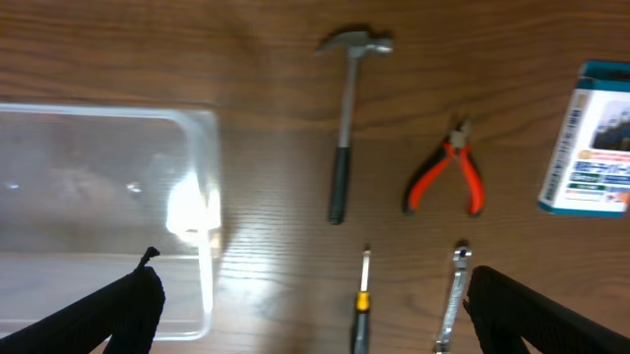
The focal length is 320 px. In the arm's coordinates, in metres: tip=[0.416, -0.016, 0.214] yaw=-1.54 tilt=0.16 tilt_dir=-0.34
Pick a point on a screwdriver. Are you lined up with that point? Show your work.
Screwdriver: at (359, 338)
Where the gripper would land: (300, 147)
Error right in the image ≈ 0.067 m
Error up in the image ≈ -0.220 m
Image right, in the arm's axes = (cos(yaw), sin(yaw)) = (cos(-1.54), sin(-1.54)) = (0.031, -1.000)
Image up, in the arm's axes = (-sin(yaw), cos(yaw)) = (1.000, 0.031)
Move = error right * image right + error up * image up = 0.067 * (0.031, -1.000) + (-0.220) * (1.000, 0.031) = (-0.218, -0.074) m
Target = tip + move = (0.416, -0.016) + (-0.218, -0.074) = (0.198, -0.090) m
Length of the move = sqrt((-0.218)^2 + (-0.074)^2) = 0.230 m
Lined up (within 0.02 m)? 0.230 >= 0.02, so no
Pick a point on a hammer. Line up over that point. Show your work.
Hammer: at (361, 44)
Where the gripper would land: (300, 147)
Error right in the image ≈ 0.053 m
Error up in the image ≈ 0.092 m
Image right, in the arm's axes = (cos(yaw), sin(yaw)) = (cos(-1.54), sin(-1.54)) = (0.031, -1.000)
Image up, in the arm's axes = (-sin(yaw), cos(yaw)) = (1.000, 0.031)
Move = error right * image right + error up * image up = 0.053 * (0.031, -1.000) + 0.092 * (1.000, 0.031) = (0.094, -0.050) m
Target = tip + move = (0.416, -0.016) + (0.094, -0.050) = (0.510, -0.066) m
Length of the move = sqrt(0.094^2 + (-0.050)^2) = 0.106 m
Lined up to begin with (within 0.02 m)? 0.106 >= 0.02, so no
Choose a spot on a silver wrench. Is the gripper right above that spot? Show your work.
Silver wrench: at (463, 254)
Where the gripper would land: (300, 147)
Error right in the image ≈ 0.179 m
Error up in the image ≈ -0.119 m
Image right, in the arm's axes = (cos(yaw), sin(yaw)) = (cos(-1.54), sin(-1.54)) = (0.031, -1.000)
Image up, in the arm's axes = (-sin(yaw), cos(yaw)) = (1.000, 0.031)
Move = error right * image right + error up * image up = 0.179 * (0.031, -1.000) + (-0.119) * (1.000, 0.031) = (-0.113, -0.183) m
Target = tip + move = (0.416, -0.016) + (-0.113, -0.183) = (0.303, -0.199) m
Length of the move = sqrt((-0.113)^2 + (-0.183)^2) = 0.215 m
Lined up (within 0.02 m)? 0.215 >= 0.02, so no
